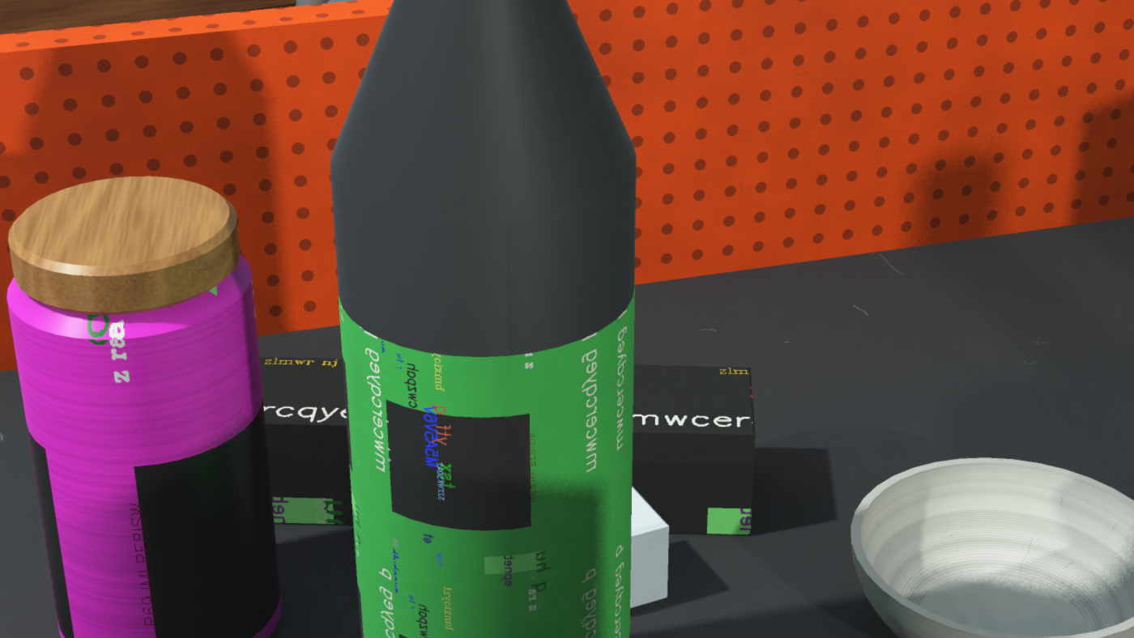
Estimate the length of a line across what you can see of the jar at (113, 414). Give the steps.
Real span ≈ 6.7 cm
Endpoints: (27, 422), (262, 401)
Span in the image = sqrt((262 - 27)^2 + (422 - 401)^2) = 236 px
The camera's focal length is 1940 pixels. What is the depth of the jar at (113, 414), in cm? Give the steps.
Depth = focal length * real span / span in the image = 1940 * 6.7 / 236 = 55.1 cm
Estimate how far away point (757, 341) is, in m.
0.78
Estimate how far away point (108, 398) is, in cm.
53.6
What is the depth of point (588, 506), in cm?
49.8
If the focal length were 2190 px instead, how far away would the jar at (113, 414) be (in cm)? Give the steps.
Depth = focal length * real span / span in the image = 2190 * 6.7 / 236 = 62.2 cm
